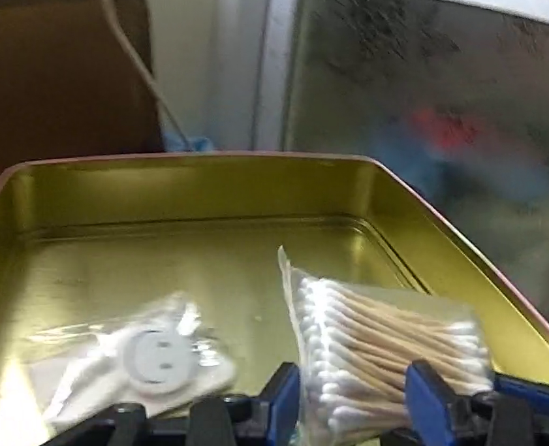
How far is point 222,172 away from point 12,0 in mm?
255

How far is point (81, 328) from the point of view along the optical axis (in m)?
0.273

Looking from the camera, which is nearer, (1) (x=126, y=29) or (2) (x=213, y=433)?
(2) (x=213, y=433)

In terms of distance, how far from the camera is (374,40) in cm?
46.7

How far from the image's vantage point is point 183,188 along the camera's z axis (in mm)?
365

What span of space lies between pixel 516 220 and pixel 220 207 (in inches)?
10.53

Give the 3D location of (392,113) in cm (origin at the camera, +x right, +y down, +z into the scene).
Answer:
(11.7, -11.3, 47.8)

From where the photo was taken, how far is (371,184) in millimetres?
398

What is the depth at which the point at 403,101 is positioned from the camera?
0.466 metres

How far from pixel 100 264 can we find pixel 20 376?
116 millimetres

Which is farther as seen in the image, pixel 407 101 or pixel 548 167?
pixel 407 101

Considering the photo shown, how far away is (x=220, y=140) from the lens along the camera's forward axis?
0.610 m

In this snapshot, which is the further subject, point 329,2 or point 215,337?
point 329,2

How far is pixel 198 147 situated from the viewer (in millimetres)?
576

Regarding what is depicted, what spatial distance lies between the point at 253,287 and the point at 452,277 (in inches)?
5.25

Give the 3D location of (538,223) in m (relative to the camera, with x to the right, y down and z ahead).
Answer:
(0.238, -0.002, 0.397)

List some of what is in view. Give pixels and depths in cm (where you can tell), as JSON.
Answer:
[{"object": "white cable", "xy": [126, 44]}, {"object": "gold-lined tin tray", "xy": [193, 205], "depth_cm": 37.6}]

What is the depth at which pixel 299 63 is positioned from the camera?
1.796ft
